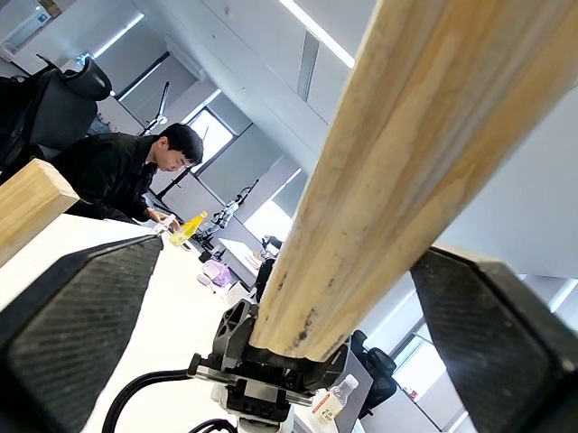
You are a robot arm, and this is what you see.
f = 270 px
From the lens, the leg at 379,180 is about 6.6 cm away.
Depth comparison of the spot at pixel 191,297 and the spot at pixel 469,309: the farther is the spot at pixel 191,297.
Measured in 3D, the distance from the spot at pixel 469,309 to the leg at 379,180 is 3.5 cm.
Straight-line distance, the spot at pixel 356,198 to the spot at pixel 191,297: 92.3 cm.
